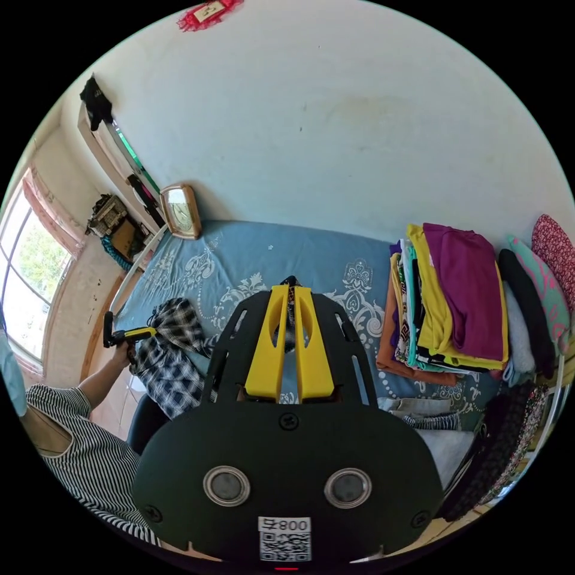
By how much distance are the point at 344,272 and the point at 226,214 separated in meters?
0.86

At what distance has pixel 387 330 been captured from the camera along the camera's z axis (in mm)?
483

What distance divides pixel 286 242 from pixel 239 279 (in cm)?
30.1

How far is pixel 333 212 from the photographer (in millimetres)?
708

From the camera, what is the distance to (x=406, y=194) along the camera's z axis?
0.46 meters

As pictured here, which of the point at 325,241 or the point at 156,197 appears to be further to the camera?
the point at 156,197

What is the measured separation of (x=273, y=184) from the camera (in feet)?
2.29

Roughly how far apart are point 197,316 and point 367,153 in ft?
3.27

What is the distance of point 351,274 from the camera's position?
66.7 cm

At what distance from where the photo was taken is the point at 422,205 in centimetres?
45.9

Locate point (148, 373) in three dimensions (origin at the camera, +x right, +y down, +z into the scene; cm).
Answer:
(-75.9, 44.7, 66.3)

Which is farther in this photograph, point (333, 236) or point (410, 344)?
point (333, 236)

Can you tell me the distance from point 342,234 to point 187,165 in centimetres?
98.9

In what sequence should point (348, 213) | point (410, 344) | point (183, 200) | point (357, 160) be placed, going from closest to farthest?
1. point (410, 344)
2. point (357, 160)
3. point (348, 213)
4. point (183, 200)

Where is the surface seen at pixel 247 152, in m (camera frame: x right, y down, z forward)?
(-0.175, -0.611, 0.575)

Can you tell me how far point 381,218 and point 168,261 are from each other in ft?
4.60

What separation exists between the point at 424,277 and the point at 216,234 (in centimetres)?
114.3

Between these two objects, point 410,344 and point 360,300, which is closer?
point 410,344

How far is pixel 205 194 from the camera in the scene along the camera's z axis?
0.91 meters

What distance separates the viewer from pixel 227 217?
1.06 meters

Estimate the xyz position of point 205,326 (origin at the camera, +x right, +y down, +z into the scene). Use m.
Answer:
(-0.385, 0.163, 0.733)

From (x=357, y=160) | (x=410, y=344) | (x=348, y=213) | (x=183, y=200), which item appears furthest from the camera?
(x=183, y=200)
